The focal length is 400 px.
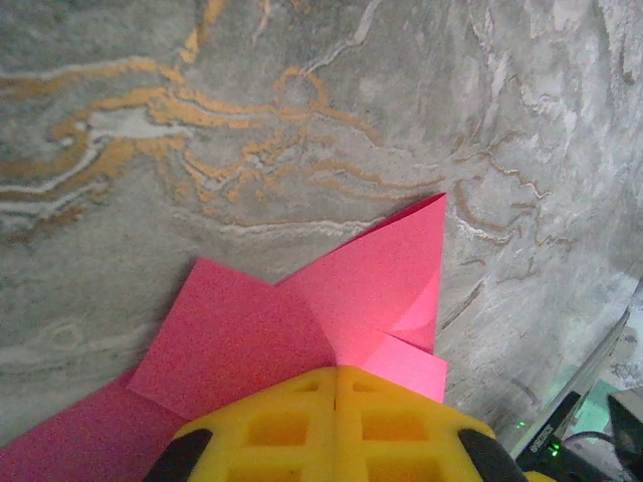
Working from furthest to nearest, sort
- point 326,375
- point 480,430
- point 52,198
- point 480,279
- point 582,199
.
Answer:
point 582,199 > point 480,279 > point 326,375 > point 480,430 > point 52,198

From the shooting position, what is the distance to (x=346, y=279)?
8.2 centimetres

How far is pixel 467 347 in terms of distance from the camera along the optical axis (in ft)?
0.493

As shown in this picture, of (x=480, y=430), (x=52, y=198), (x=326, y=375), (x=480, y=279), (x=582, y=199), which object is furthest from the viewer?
(x=582, y=199)

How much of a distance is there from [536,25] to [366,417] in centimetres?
10.1

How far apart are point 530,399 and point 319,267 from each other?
279 millimetres

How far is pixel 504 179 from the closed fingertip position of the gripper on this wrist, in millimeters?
79

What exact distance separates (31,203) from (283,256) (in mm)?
37

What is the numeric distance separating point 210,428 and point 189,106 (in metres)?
0.050

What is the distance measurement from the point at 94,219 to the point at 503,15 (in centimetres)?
9.2

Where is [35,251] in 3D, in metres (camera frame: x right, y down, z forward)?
(-0.032, 0.001, 0.043)

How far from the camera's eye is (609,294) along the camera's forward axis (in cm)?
35.5

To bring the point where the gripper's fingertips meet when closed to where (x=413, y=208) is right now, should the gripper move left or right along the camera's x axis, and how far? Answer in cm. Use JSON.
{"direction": "right", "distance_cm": 1.8}

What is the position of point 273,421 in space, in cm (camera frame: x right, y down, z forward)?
(-0.9, 3.2, 7.1)

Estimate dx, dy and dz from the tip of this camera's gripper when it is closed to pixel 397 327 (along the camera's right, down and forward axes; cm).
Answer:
(1.7, -1.3, 0.8)

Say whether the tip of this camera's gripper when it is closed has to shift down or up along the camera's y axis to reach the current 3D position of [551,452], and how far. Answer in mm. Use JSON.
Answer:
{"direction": "down", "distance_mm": 164}

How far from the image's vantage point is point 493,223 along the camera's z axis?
0.124m

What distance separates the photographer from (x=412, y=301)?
10.1 centimetres

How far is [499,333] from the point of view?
171mm

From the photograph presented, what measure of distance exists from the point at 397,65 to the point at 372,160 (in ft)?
0.056

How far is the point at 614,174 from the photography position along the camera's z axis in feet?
0.679

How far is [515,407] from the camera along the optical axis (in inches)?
10.07

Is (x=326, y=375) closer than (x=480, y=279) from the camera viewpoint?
Yes

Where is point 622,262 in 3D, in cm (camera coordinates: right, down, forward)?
(26.0, 1.8, 34.2)

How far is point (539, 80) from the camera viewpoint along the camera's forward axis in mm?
110

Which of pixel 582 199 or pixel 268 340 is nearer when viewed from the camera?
pixel 268 340

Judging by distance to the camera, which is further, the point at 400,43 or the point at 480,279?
the point at 480,279
